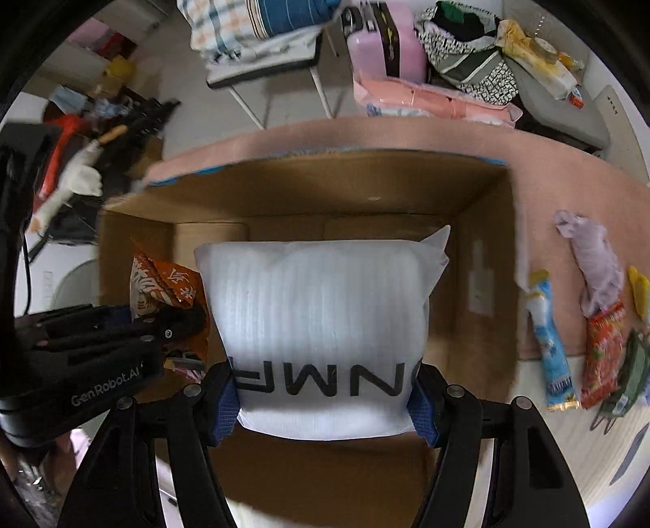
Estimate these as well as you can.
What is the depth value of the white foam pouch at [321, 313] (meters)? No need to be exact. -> Looks like 0.09 meters.
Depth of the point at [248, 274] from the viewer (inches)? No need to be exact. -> Approximately 4 inches.
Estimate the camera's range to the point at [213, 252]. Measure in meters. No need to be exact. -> Roughly 0.10 meters from the viewpoint.
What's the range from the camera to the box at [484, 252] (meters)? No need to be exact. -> Roughly 0.14 meters.
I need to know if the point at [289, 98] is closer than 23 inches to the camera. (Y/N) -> N
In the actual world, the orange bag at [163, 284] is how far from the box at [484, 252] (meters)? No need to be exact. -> I get 0.20 meters.
